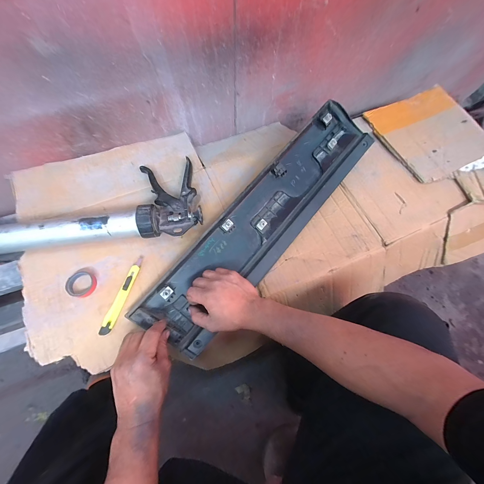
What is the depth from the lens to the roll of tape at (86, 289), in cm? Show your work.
Opposite edges: (65, 284), (97, 284)
Physical span across the view ≈ 5.9 cm
Span in the image = 97 - 65 = 32 px
Focal length ≈ 220 px
Depth = focal length × physical span / span in the image = 220 × 5.9 / 32 = 40.6 cm
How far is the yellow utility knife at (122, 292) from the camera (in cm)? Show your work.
Opposite edges: (141, 256), (102, 335)
Physical span across the view ≈ 16.2 cm
Span in the image = √((141 - 102)² + (335 - 256)²) = 88 px
Depth = focal length × physical span / span in the image = 220 × 16.2 / 88 = 40.5 cm
